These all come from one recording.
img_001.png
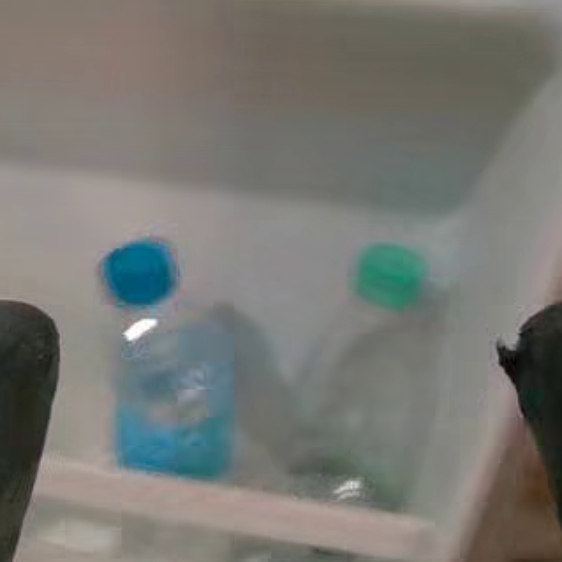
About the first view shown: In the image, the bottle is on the left.
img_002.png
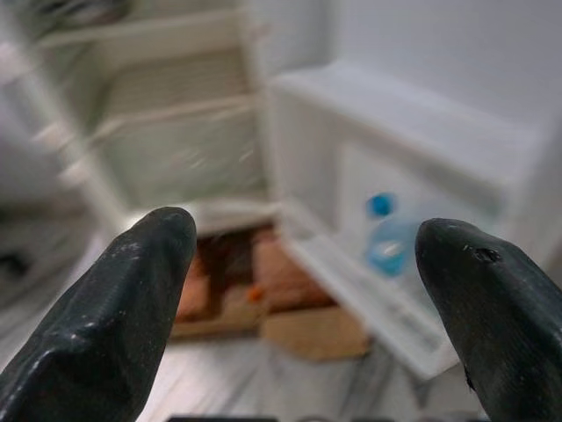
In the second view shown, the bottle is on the right.
